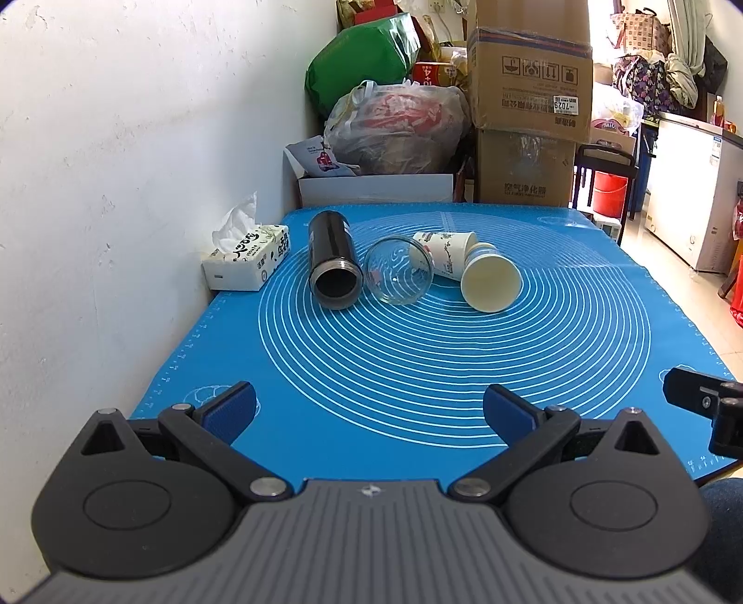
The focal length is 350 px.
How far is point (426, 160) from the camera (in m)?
0.755
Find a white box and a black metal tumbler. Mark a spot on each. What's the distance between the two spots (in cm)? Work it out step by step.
White box: pixel (393, 187), depth ≈ 75.2 cm
Black metal tumbler: pixel (336, 278), depth ≈ 41.3 cm
Gap across the image ≈ 24.8 cm
Depth gap = 75.2 - 41.3 = 33.9 cm
Straight-line distance = √(gap across the image² + depth gap²) = √(24.8² + 33.9²) = 42.0 cm
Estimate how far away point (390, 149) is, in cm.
75.7
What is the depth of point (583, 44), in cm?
46.8
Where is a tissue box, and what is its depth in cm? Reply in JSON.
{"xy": [244, 269], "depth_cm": 45.5}
